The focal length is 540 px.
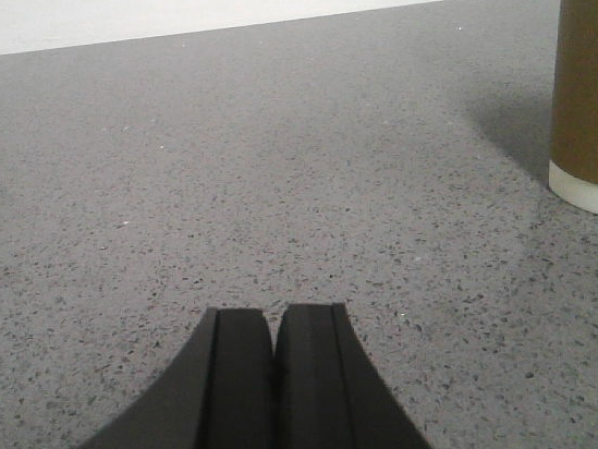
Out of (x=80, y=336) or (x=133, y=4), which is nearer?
(x=80, y=336)

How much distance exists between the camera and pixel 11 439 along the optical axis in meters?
0.188

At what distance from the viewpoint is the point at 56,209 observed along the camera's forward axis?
0.316 meters

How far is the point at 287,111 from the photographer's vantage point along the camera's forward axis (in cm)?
41.4

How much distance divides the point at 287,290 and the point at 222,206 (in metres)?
0.082

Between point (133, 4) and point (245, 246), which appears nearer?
point (245, 246)

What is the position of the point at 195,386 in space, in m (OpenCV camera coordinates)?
(-0.016, 0.025, 0.083)

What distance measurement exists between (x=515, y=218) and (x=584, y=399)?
10.7 cm

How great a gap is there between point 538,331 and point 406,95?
0.248m

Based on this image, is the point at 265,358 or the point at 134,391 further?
the point at 134,391

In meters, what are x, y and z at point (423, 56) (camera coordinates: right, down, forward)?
(0.112, -0.153, 0.491)

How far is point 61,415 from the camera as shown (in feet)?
0.641

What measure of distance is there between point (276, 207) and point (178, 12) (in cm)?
42.2

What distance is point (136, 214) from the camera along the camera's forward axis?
0.304 m

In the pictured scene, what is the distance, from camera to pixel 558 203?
283 millimetres

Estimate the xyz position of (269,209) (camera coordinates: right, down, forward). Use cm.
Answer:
(-1.6, -0.8, 29.8)

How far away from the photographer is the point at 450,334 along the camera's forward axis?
215 mm

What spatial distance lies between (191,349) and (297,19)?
0.608m

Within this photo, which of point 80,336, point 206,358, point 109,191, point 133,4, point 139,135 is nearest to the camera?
point 206,358

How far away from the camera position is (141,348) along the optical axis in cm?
21.9

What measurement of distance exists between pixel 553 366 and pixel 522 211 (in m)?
0.100

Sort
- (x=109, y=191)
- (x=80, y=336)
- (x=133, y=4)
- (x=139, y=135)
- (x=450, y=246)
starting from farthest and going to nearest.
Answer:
(x=133, y=4) → (x=139, y=135) → (x=109, y=191) → (x=450, y=246) → (x=80, y=336)

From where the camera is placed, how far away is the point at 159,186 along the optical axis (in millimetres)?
329
